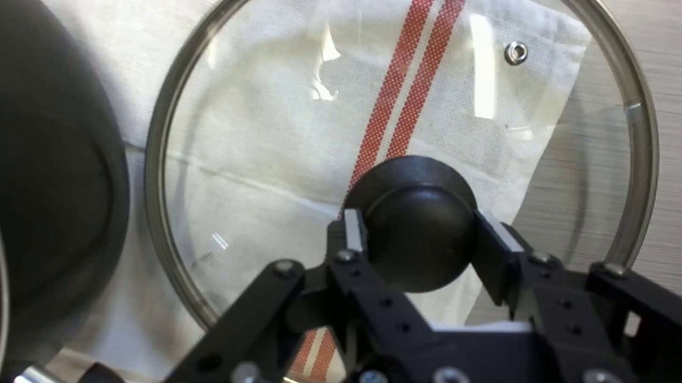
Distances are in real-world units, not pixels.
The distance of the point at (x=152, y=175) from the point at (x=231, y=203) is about 4.6 cm.
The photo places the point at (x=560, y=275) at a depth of 11.7 cm.
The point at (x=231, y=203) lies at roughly 23.0 cm from the camera.
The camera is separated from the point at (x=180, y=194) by 23.0 cm.
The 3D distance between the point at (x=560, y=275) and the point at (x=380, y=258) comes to 6.2 cm.
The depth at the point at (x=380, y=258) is 15.5 cm.
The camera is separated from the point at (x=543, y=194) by 22.8 cm.
